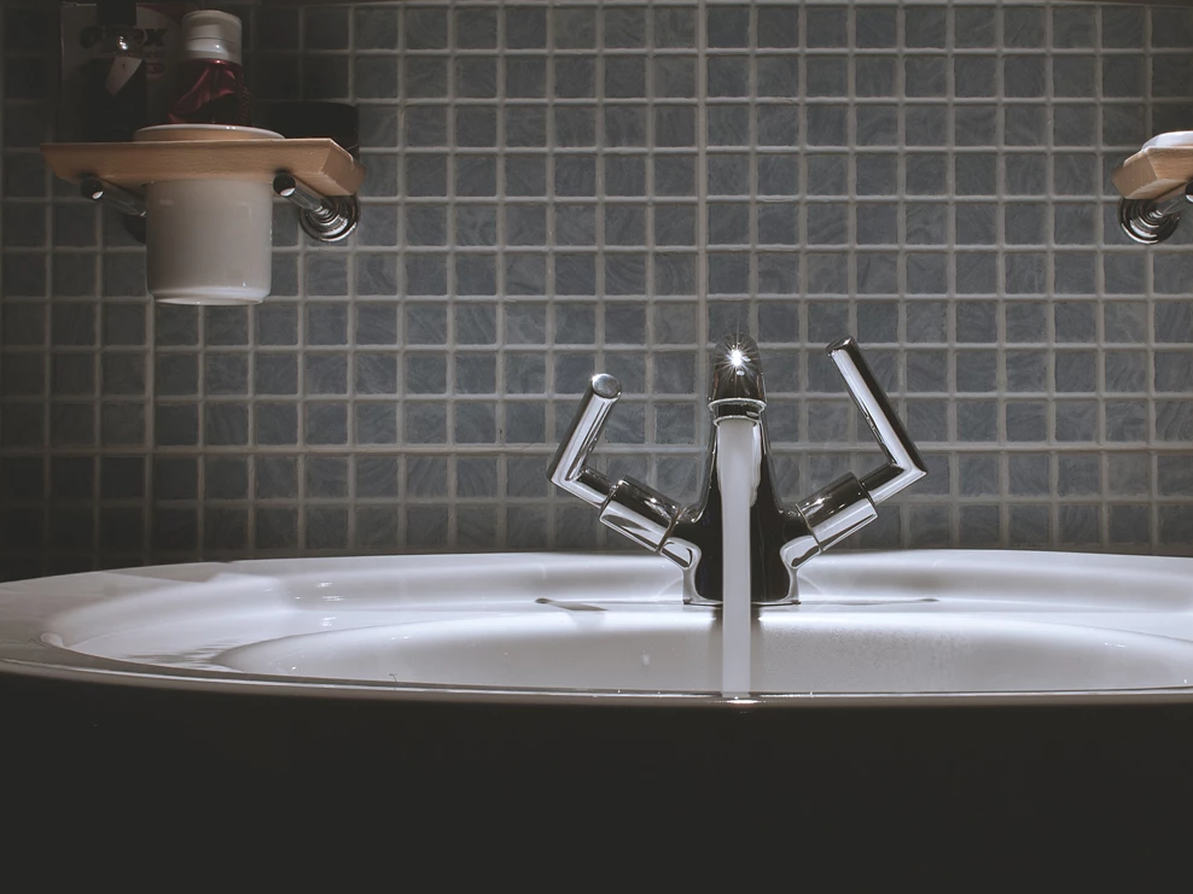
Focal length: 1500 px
**camera to the white ceramic tumbler distance pls
[centimeters] Just the number.**
72.7

**Please estimate how far the wall shelf with toiletries at column 213, row 199 lies from the red liquid bottle at column 211, row 72. [centimeters] Just the number.**
6.5

**distance camera the chrome faucet
[centimeters] Just the number.**
72.4

**Check whether the distance from the camera to point column 46, row 22 is below 40 centimeters. Write 1 for yes and 0 for no.**
0

**I'd like the distance from the camera to the red liquid bottle at column 211, row 72. [centimeters] Just the number.**
73.9

